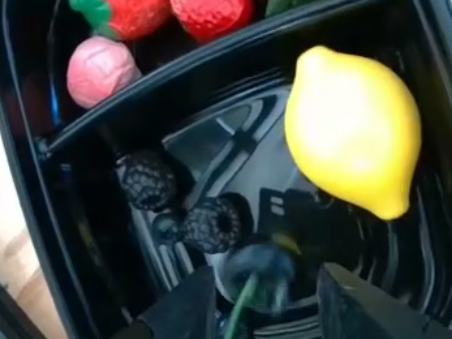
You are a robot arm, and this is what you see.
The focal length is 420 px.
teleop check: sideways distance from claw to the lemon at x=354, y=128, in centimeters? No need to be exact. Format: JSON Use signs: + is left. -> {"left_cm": -3}
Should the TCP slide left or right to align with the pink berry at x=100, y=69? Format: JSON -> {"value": "left"}
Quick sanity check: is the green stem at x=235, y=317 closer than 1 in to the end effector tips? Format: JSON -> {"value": false}
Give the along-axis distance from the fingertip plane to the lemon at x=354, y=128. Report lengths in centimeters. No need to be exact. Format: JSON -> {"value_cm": 4}
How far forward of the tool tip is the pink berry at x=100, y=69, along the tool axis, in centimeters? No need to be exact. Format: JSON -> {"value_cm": 9}
